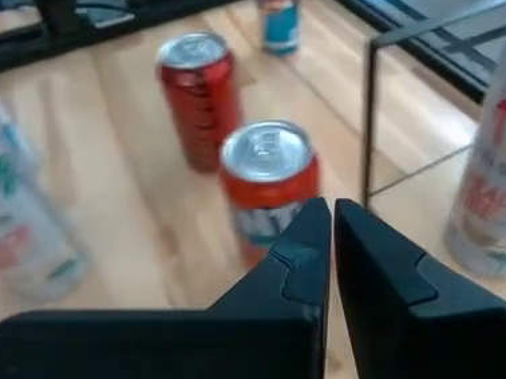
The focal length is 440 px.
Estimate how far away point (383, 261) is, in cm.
7.1
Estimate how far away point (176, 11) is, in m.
0.640
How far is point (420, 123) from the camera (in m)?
0.455
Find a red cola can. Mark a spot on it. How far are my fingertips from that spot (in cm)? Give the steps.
Where the fingertips would meet: pixel (342, 221), depth ≈ 10.9 cm
Red cola can: pixel (196, 56), depth ≈ 34.6 cm
Ahead = object depth - fingertip depth = 34.6 - 10.9 = 23.7 cm
Right of the fingertips ≈ -9.3 cm
Down from the fingertips ≈ -9.0 cm
Total distance = sqrt(ahead^2 + right^2 + down^2) = sqrt(23.7^2 + (-9.3)^2 + (-9.0)^2) = 27.0 cm
